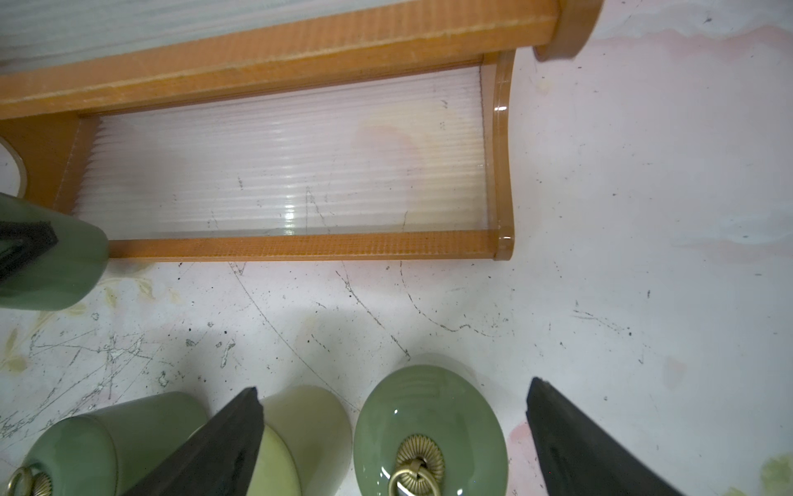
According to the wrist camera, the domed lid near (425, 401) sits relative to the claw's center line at 4.8cm down.
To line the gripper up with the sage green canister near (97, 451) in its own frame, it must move 9.1cm down.
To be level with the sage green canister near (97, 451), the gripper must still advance 3.2cm.
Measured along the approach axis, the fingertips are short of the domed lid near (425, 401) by 3.4cm.
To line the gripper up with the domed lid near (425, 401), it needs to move 1.7cm right.
